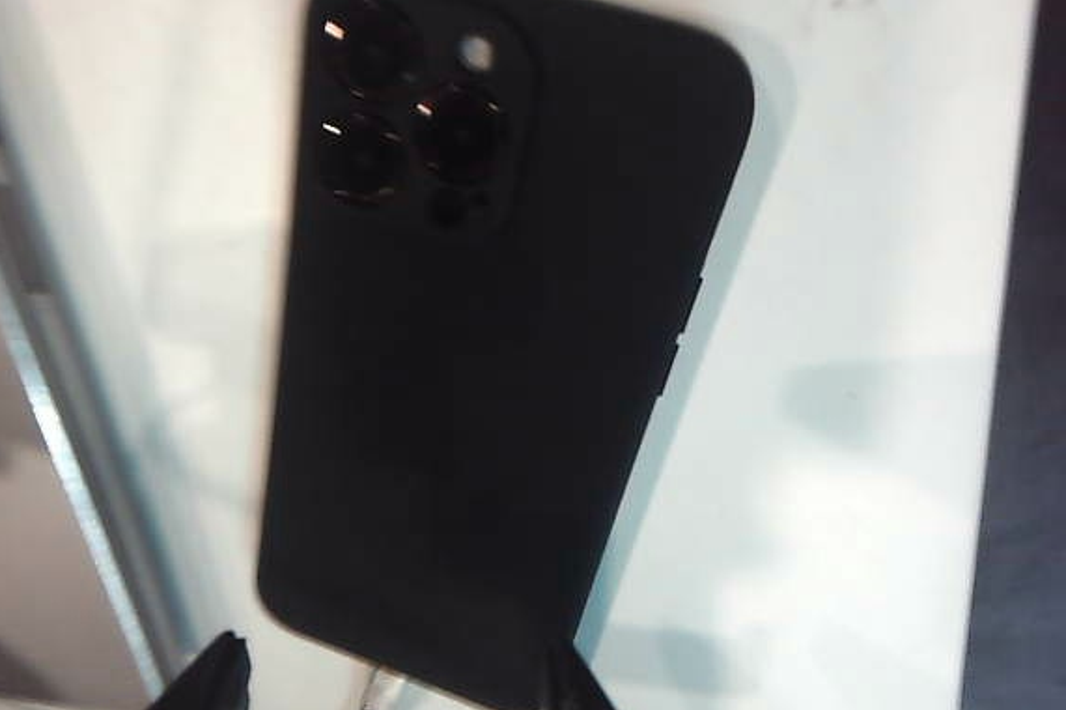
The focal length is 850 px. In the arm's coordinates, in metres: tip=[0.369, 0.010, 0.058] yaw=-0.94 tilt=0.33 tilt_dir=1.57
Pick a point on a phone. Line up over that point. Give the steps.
Phone: at (497, 342)
Spot straight below the gripper: (553, 382)
Offset right in the image ≈ -0.011 m
Offset up in the image ≈ 0.008 m
Image right, in the arm's axes = (cos(yaw), sin(yaw)) = (cos(-0.94), sin(-0.94)) = (0.590, -0.808)
Image up, in the arm's axes = (-sin(yaw), cos(yaw)) = (0.808, 0.590)
Move = offset right * image right + offset up * image up = -0.011 * (0.590, -0.808) + 0.008 * (0.808, 0.590) = (0.000, 0.014) m
Goal = tip + move = (0.369, 0.010) + (0.000, 0.014) = (0.369, 0.024) m
Length of the move = sqrt(0.000^2 + 0.014^2) = 0.014 m
Already lined up (within 0.02 m)? 0.014 < 0.02, so yes
